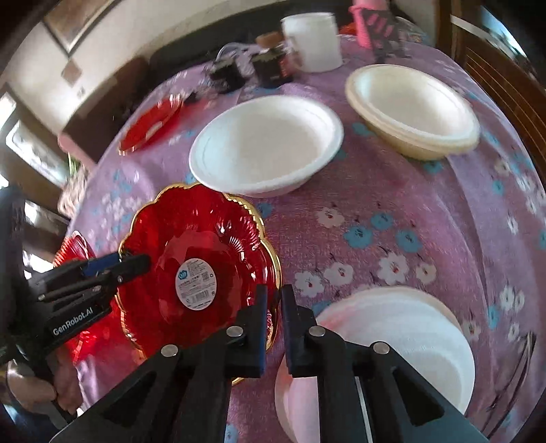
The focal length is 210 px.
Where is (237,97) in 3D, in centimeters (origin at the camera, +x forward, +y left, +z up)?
(28.9, 5.3, 22.7)

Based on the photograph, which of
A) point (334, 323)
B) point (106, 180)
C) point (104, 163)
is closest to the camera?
point (334, 323)

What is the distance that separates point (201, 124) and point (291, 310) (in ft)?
1.000

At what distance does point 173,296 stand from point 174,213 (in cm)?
7.8

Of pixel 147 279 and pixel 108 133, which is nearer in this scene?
pixel 147 279

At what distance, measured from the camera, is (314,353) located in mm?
70

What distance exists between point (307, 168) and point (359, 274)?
8.4cm

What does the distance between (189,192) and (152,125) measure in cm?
33.4

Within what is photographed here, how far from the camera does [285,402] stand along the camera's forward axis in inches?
4.61

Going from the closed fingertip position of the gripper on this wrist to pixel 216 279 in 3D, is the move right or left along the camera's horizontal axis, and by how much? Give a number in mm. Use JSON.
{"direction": "left", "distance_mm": 46}

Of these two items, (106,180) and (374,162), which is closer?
(374,162)

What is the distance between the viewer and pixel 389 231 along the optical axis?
14.5cm

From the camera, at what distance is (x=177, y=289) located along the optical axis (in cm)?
17.7

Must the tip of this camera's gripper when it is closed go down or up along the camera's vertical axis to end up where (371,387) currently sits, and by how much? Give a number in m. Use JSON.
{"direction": "down", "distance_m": 0.017}

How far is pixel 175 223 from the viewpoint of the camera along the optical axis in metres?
0.180

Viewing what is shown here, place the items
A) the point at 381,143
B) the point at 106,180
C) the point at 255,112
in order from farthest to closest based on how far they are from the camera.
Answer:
the point at 106,180 > the point at 255,112 > the point at 381,143

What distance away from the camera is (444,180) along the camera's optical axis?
0.465ft

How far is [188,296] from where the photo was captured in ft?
0.567

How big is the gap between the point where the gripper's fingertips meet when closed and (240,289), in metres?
0.042

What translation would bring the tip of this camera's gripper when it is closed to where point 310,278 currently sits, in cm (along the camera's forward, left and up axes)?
(2.2, -2.9, 0.5)

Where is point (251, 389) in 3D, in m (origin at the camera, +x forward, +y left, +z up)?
(0.128, 0.014, -0.117)

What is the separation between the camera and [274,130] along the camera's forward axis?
19.6 cm

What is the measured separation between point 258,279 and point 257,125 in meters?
0.154

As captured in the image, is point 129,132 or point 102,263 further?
point 129,132

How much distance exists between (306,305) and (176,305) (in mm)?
117

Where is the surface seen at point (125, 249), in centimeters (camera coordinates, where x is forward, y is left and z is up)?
(16.7, 13.8, -1.4)

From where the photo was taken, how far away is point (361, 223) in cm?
15.5
